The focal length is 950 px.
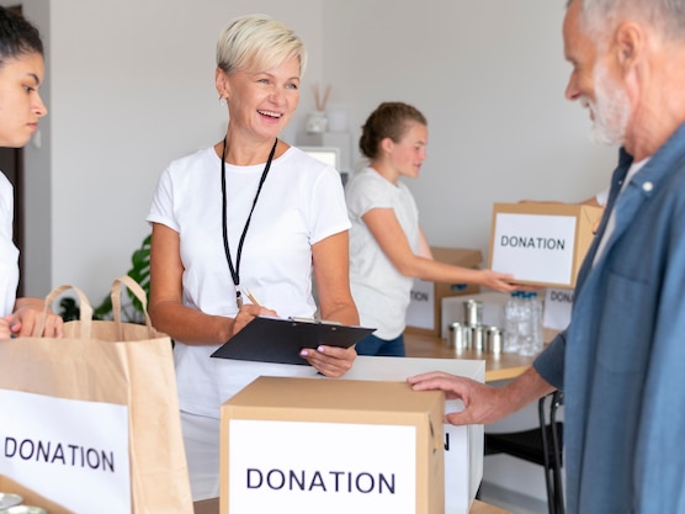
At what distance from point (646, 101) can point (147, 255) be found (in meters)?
4.23

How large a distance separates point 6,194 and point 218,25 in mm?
4125

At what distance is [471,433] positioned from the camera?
1758 millimetres

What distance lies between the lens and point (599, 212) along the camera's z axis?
11.4 feet

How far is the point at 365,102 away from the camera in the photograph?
5.55 meters

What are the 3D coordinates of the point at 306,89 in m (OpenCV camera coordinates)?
(-0.23, -1.06, 6.05)

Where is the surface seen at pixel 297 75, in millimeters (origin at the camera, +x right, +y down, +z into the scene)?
(-98, -395, 2079)

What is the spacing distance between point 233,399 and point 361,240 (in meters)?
2.16

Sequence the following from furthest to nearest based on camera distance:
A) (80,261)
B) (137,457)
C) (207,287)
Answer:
(80,261), (207,287), (137,457)

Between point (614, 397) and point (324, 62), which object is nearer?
point (614, 397)

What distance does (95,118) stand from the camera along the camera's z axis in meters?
5.35

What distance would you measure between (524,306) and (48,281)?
2.84 meters

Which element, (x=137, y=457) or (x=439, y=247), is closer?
(x=137, y=457)

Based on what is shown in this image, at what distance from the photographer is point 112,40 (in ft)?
17.6

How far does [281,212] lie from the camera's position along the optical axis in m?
2.02

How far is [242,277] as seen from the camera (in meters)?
2.02

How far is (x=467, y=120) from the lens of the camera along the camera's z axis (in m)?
4.88

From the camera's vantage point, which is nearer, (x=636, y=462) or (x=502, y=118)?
(x=636, y=462)

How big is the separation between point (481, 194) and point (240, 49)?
2950 millimetres

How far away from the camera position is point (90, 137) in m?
5.34

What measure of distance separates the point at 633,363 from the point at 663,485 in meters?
0.16

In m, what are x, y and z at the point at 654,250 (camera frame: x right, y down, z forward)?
(0.39, -0.01, 1.19)

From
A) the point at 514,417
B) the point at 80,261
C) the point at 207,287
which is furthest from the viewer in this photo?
the point at 80,261
